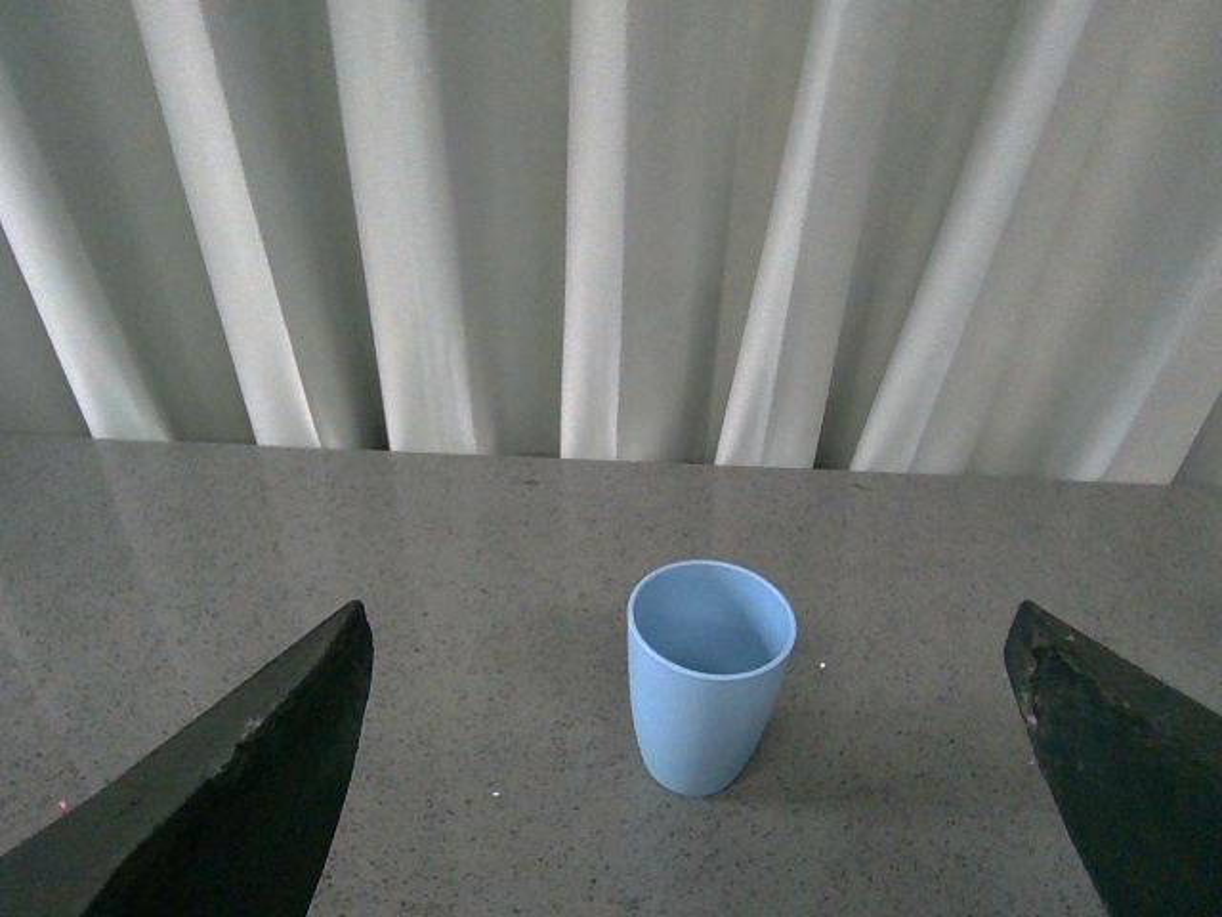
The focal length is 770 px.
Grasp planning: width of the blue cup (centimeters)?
roughly 6.8 centimetres
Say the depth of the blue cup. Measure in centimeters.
roughly 40.5 centimetres
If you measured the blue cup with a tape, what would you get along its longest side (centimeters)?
roughly 11.7 centimetres
